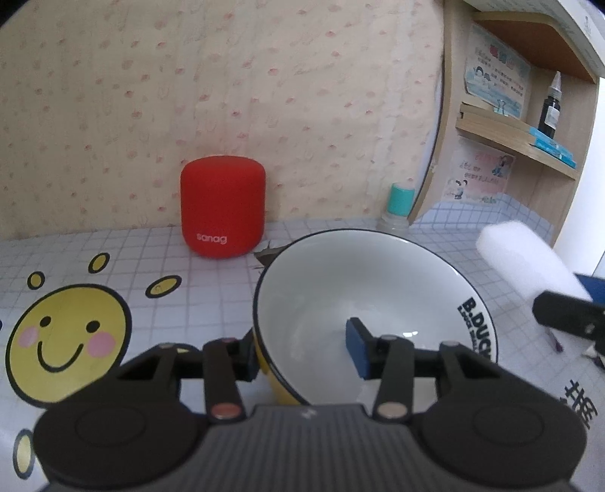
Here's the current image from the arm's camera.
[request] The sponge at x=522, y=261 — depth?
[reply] 12.7cm.
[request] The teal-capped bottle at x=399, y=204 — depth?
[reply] 29.5cm.
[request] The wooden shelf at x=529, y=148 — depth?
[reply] 19.0cm.
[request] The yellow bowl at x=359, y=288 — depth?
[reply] 16.5cm.
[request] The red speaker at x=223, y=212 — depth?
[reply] 21.7cm.
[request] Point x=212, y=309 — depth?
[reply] 19.3cm.
